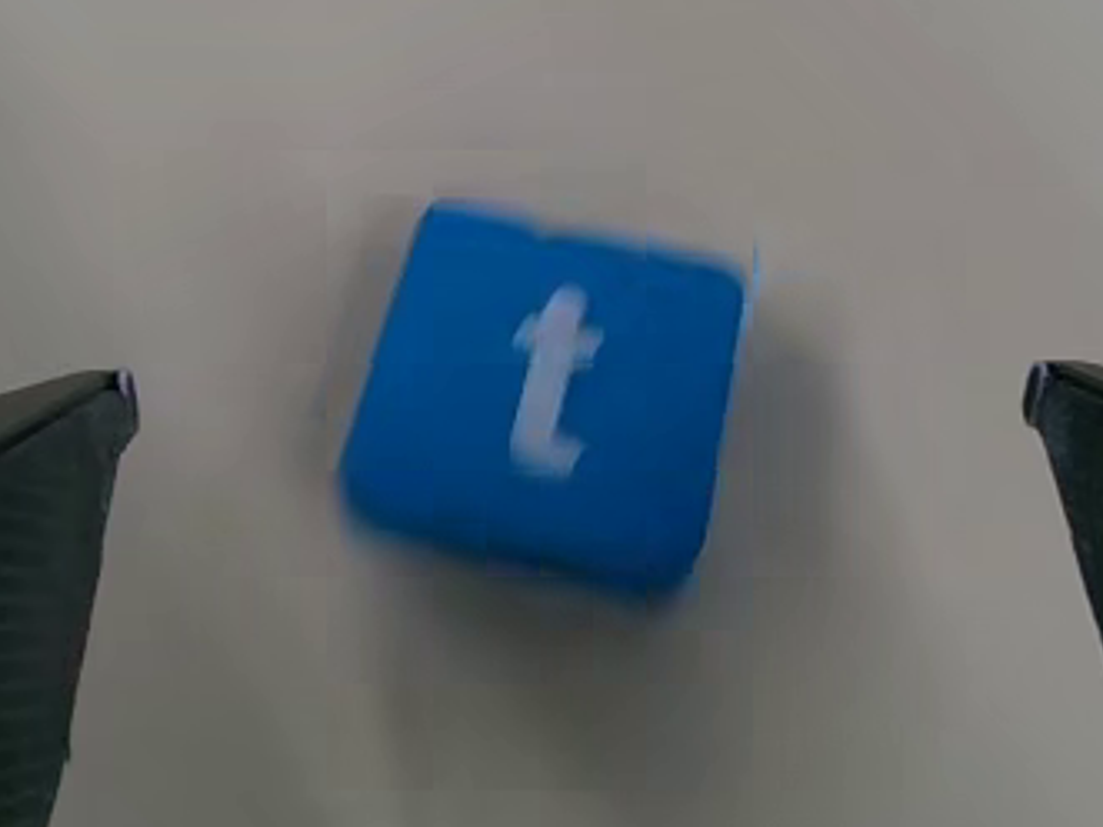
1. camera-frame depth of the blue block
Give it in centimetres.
About 11.4 cm.
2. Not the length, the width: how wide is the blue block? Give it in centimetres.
About 3.0 cm.
